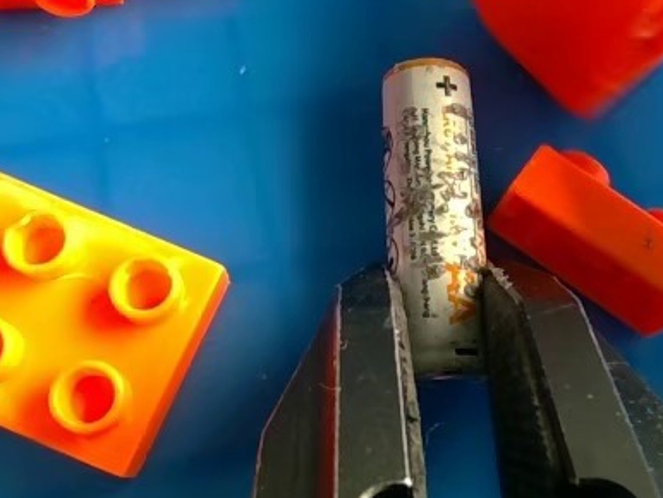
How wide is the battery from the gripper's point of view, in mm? Best guess: 13 mm.
